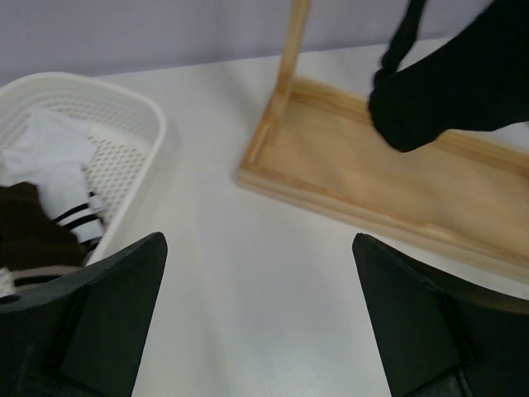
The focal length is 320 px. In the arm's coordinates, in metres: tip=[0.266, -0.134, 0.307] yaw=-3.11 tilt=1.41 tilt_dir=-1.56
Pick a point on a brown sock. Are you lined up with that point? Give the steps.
Brown sock: pixel (29, 231)
Going straight down, the gripper lands at: (231, 338)
Gap right in the picture ≈ -0.252 m
Gap up in the picture ≈ 0.105 m
Picture right, in the arm's axes = (cos(yaw), sin(yaw)) = (cos(-3.11), sin(-3.11)) = (-1.000, -0.032)
Picture up, in the arm's axes = (-sin(yaw), cos(yaw)) = (0.032, -1.000)
Move = gap right · picture right + gap up · picture up = -0.252 · (-1.000, -0.032) + 0.105 · (0.032, -1.000) = (0.255, -0.097) m
Goal = tip + move = (0.266, -0.134) + (0.255, -0.097) = (0.521, -0.231) m
Distance to move = √(0.255² + (-0.097)²) = 0.273 m
Lined up (within 0.02 m)? 0.273 ≥ 0.02, so no
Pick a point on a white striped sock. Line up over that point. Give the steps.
White striped sock: pixel (58, 165)
Going straight down, the gripper lands at: (231, 338)
Gap right in the picture ≈ -0.262 m
Gap up in the picture ≈ 0.217 m
Picture right, in the arm's axes = (cos(yaw), sin(yaw)) = (cos(-3.11), sin(-3.11)) = (-1.000, -0.032)
Picture up, in the arm's axes = (-sin(yaw), cos(yaw)) = (0.032, -1.000)
Move = gap right · picture right + gap up · picture up = -0.262 · (-1.000, -0.032) + 0.217 · (0.032, -1.000) = (0.269, -0.209) m
Goal = tip + move = (0.266, -0.134) + (0.269, -0.209) = (0.535, -0.343) m
Distance to move = √(0.269² + (-0.209)²) = 0.341 m
Lined up before moving (within 0.02 m)? 0.341 ≥ 0.02, so no
